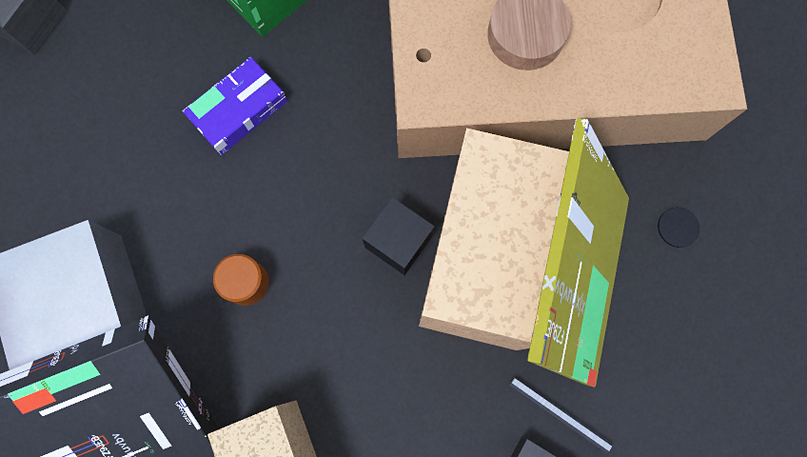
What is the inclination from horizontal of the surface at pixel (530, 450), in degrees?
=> 0°
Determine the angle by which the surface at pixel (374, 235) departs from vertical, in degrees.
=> 90°
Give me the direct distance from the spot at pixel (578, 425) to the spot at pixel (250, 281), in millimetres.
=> 203 mm
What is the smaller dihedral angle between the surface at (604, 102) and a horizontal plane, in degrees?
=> 0°
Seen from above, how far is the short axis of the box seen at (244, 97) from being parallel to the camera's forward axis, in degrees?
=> 42°
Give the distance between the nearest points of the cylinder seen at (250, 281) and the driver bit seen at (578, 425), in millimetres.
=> 153 mm
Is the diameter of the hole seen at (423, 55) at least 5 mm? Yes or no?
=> yes
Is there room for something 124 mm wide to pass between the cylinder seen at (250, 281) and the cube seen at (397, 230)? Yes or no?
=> no
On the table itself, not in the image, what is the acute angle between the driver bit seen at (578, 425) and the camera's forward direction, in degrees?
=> 54°
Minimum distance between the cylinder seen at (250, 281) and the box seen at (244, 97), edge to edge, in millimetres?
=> 69 mm
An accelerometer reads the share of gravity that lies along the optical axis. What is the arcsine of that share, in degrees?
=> 78°
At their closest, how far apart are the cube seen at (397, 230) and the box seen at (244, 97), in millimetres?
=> 98 mm
